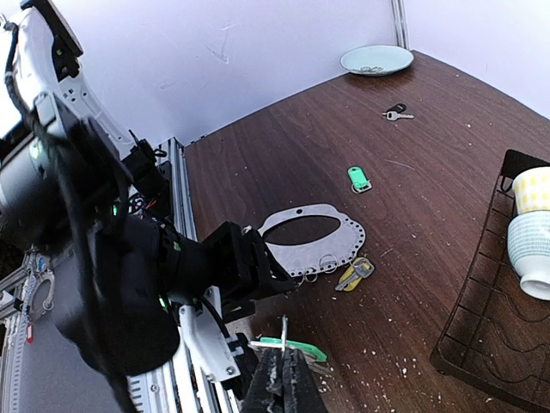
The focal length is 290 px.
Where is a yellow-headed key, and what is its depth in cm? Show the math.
Pixel: (354, 273)
Edge pixels: (338, 291), (369, 260)
Span in the image = sqrt((369 - 338)^2 + (291 - 260)^2) = 44 px
Actual span ≈ 5.4 cm
Depth = focal length * actual span / span in the image = 290 * 5.4 / 44 = 35.6 cm
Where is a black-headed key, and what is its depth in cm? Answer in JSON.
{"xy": [399, 109], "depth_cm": 53.1}
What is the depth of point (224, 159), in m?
0.595
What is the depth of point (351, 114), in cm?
56.9
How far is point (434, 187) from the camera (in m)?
0.390
